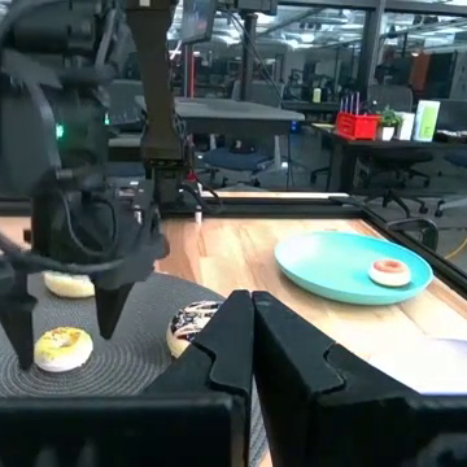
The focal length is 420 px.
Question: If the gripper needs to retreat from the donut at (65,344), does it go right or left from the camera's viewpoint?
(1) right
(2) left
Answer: 1

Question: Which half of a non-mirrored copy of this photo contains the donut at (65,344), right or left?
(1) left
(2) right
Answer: 1

